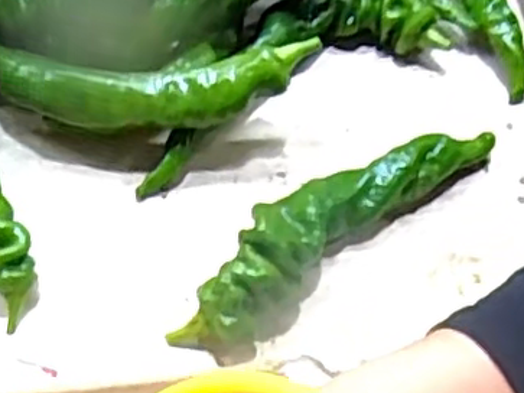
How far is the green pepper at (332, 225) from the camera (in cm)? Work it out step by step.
Edge pixels: (167, 343), (442, 134)
Real size ~ 19.5 cm
Size in the image = sqrt((442 - 167)**2 + (343 - 134)**2) = 345 px
Focal length ~ 850 px
Depth = focal length * real size / size in the image = 850 * 19.5 / 345 = 48.0 cm
